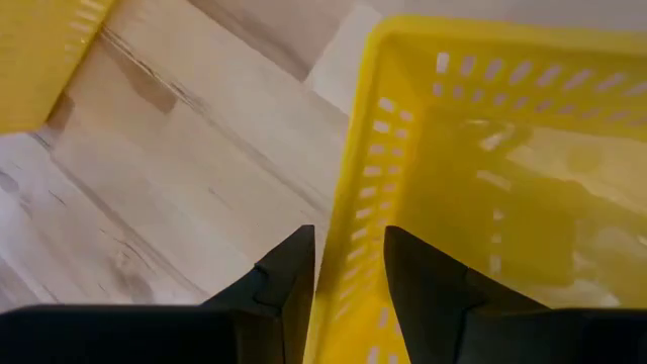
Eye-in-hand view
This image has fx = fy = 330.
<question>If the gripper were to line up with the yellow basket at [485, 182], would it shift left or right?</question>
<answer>The yellow basket at [485, 182] is positioned to the gripper's right.</answer>
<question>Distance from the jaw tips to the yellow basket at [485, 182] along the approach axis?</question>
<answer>The along-axis distance from the fingertips to the yellow basket at [485, 182] works out to 24 mm.</answer>
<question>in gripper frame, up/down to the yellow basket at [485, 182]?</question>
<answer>Viewed through the wrist-mounted camera, the yellow basket at [485, 182] is displaced vertically from the gripper's boresight by 13 mm up.</answer>
